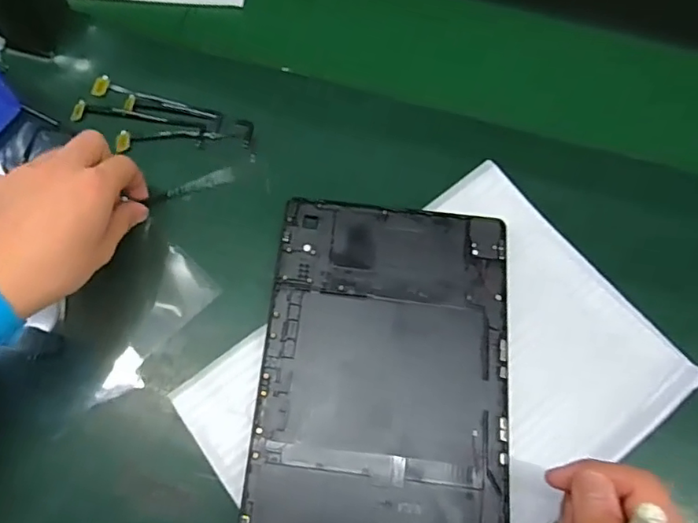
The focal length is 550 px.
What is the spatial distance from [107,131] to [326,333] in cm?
22.7

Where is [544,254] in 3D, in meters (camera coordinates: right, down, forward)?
(0.134, -0.005, 0.390)

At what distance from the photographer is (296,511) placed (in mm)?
325

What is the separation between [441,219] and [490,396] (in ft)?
0.414

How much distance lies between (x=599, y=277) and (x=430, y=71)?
20.3cm

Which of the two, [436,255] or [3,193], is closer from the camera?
[3,193]

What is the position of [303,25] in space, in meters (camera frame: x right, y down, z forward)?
(-0.038, -0.196, 0.457)

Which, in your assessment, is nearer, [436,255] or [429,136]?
[436,255]

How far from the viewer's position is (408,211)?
401mm

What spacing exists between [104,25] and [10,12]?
0.067m

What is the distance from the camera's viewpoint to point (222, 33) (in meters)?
0.454

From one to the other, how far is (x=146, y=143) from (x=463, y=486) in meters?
0.320

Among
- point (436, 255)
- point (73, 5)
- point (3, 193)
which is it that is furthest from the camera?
point (73, 5)

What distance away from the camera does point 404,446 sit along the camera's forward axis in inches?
13.39

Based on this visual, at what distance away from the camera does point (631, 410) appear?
0.352 m

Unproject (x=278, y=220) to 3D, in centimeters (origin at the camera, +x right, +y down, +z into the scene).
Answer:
(-5.0, -2.9, 38.7)

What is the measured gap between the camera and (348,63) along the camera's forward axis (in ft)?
1.482

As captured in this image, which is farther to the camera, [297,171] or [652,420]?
[297,171]

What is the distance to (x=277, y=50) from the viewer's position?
453 mm

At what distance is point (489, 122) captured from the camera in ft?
1.490

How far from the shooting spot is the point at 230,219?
0.385 metres

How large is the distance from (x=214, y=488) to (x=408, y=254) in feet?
0.643

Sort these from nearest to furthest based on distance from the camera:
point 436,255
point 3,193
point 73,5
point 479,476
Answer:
point 3,193
point 479,476
point 436,255
point 73,5
